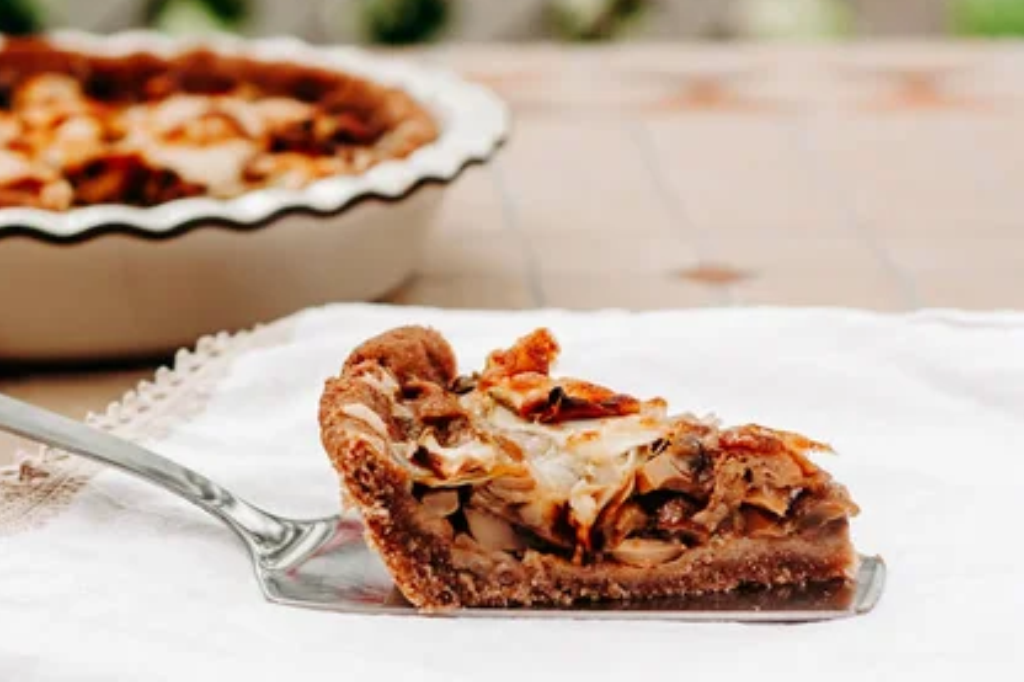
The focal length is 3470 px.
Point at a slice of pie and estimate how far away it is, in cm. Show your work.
Pixel: (567, 486)
Edge pixels: (321, 432), (848, 540)
Apparent span = sqrt((848 - 321)^2 + (540 - 432)^2) = 538 px
Actual span ≈ 11.4 cm
Depth = focal length * actual span / apparent span = 3470 * 11.4 / 538 = 73.5 cm
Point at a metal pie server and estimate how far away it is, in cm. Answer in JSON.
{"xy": [262, 530], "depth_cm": 76.0}
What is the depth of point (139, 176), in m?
0.936
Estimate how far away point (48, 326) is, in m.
0.902
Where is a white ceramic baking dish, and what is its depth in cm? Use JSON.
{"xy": [38, 247], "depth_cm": 88.4}
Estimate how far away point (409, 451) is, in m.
0.741
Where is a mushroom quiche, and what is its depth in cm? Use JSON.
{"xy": [33, 129], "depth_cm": 101.5}
